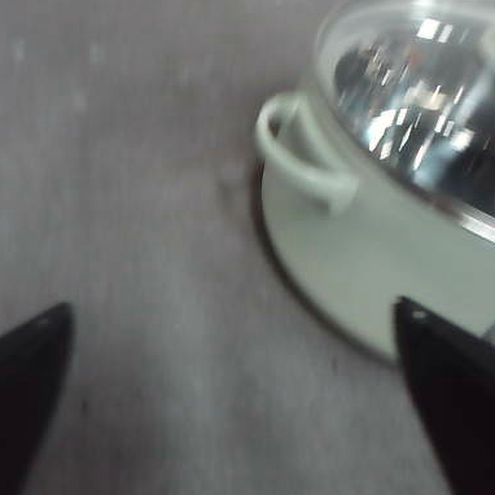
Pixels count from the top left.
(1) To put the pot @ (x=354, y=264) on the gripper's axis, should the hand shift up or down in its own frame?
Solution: down
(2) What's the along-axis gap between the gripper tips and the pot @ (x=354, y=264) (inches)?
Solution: approx. 6.6 inches
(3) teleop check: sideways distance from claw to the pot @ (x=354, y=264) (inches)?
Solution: right 2.5 inches
